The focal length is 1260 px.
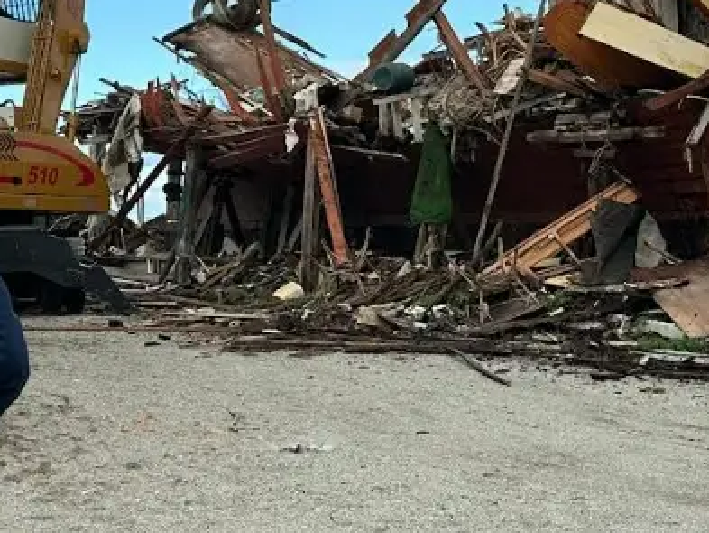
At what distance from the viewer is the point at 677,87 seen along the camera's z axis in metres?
14.6

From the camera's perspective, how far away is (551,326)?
1348cm

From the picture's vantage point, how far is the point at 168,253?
23295 mm

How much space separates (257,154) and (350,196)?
7.02 feet

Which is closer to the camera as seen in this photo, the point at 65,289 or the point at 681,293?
the point at 681,293

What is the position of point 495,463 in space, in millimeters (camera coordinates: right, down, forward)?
(814, 1133, 7371)

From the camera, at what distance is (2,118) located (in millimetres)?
16000

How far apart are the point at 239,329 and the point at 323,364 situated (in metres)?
2.68

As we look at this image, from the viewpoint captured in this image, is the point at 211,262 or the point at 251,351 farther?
the point at 211,262

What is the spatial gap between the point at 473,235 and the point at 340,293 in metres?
3.66

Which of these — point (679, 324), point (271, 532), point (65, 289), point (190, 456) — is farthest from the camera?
point (65, 289)

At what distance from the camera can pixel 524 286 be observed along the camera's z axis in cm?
1480

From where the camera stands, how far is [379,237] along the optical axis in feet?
72.6

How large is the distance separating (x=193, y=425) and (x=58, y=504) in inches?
90.2

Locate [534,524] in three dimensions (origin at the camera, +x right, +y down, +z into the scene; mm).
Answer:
(838, 1193, 5931)

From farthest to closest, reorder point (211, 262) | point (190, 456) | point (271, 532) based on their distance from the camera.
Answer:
point (211, 262)
point (190, 456)
point (271, 532)

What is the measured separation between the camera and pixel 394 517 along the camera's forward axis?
607cm

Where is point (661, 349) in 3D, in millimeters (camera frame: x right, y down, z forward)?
(2921, 783, 12072)

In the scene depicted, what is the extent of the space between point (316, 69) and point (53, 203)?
7345 mm

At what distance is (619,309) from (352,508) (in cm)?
784

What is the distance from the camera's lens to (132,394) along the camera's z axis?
387 inches

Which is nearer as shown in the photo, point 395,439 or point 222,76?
point 395,439

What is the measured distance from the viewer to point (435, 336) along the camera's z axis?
43.5 feet
